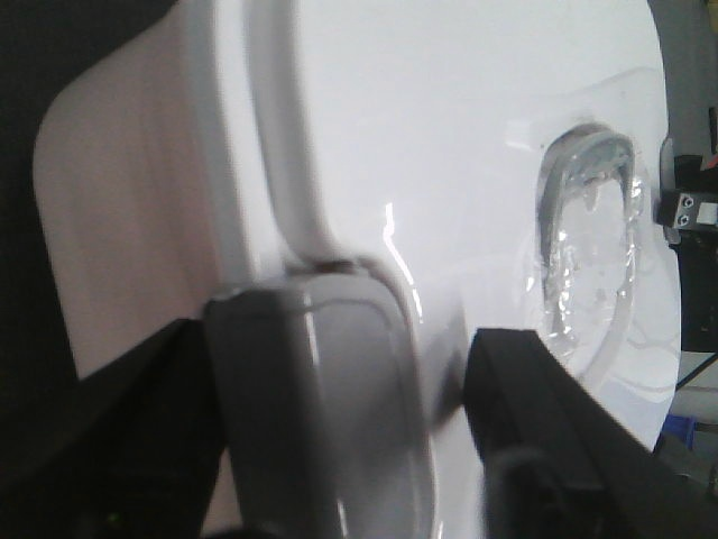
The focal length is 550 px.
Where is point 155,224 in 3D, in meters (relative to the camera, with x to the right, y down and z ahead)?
(-0.040, -0.004, 0.116)

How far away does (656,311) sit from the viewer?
0.282 m

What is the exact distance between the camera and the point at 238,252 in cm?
9.1

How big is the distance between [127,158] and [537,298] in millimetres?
118

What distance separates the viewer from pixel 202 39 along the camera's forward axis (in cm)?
8.8

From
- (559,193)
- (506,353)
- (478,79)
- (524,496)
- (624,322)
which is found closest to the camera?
(524,496)

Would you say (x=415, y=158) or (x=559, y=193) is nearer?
(x=415, y=158)

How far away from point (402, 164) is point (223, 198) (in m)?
0.039

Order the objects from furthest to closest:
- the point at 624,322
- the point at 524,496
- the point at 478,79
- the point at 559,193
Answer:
the point at 624,322, the point at 559,193, the point at 478,79, the point at 524,496

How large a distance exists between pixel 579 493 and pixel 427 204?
0.065 metres

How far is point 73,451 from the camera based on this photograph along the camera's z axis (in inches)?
2.71

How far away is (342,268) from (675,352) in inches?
11.34

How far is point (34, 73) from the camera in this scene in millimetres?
214

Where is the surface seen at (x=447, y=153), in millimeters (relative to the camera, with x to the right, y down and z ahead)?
(23, -21, 125)

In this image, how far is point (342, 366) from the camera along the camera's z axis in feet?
0.302

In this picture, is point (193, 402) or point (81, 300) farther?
point (81, 300)

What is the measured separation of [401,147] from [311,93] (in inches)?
1.04

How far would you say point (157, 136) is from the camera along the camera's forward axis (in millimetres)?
106

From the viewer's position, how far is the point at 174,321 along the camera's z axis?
104 mm

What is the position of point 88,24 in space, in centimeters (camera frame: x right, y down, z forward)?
(-10.6, -9.1, 23.0)

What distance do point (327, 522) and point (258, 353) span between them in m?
0.030

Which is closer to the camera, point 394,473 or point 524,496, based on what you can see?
point 524,496

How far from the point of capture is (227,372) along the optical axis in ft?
0.306
